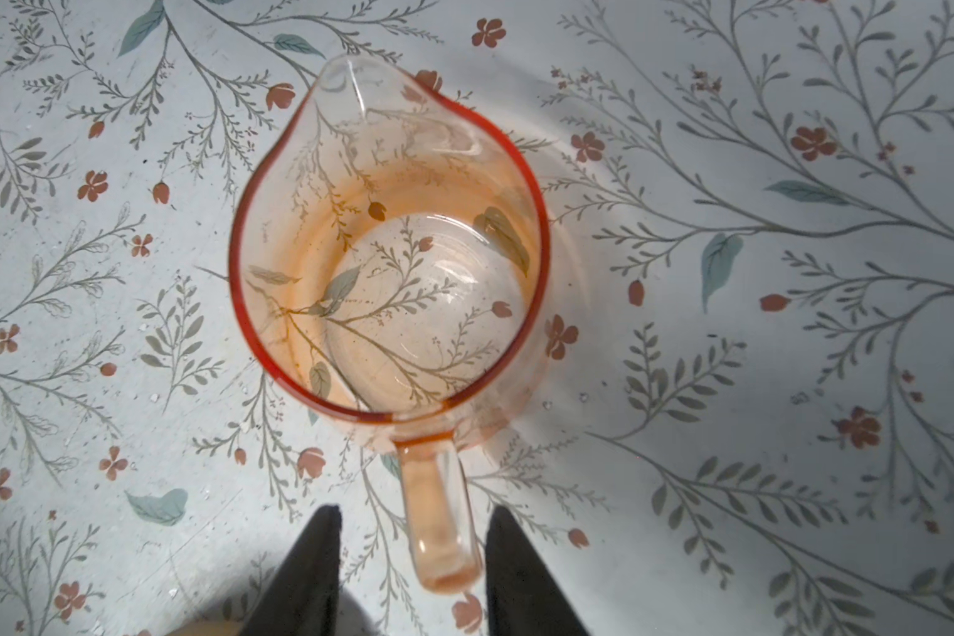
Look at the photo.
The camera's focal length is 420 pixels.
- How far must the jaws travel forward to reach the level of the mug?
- 117 mm.
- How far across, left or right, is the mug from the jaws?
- 8 mm left, more or less.
